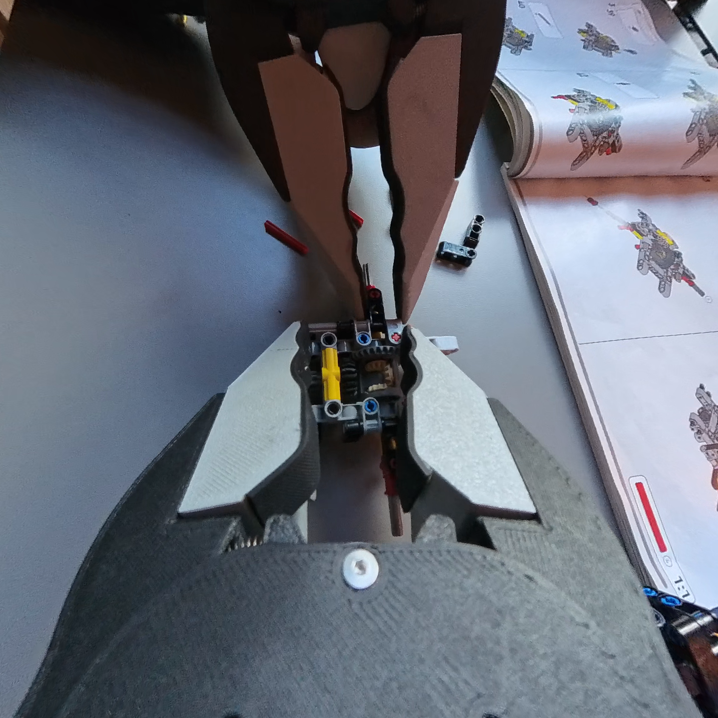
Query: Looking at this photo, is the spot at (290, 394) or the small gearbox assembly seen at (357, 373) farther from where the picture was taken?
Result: The farther one is the small gearbox assembly seen at (357, 373).
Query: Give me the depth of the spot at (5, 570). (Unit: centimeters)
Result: I'd say 12.3 cm.
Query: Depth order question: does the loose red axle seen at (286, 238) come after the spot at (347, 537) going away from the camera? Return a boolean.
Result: True
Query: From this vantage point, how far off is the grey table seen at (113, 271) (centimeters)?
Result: It's roughly 16.7 cm from the lens.
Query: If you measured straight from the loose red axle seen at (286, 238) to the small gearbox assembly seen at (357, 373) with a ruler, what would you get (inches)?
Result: Just about 3.8 in.
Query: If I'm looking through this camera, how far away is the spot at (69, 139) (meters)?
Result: It's 0.190 m away.
